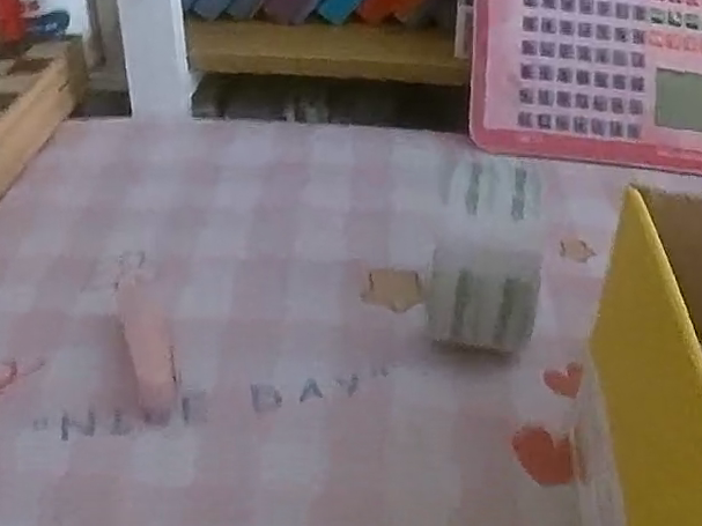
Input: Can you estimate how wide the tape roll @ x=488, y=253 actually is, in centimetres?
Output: 4.4 cm or so.
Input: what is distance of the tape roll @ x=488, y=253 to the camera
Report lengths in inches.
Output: 13.3 in from the camera.
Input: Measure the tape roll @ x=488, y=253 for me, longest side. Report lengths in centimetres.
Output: Approximately 8.4 cm.
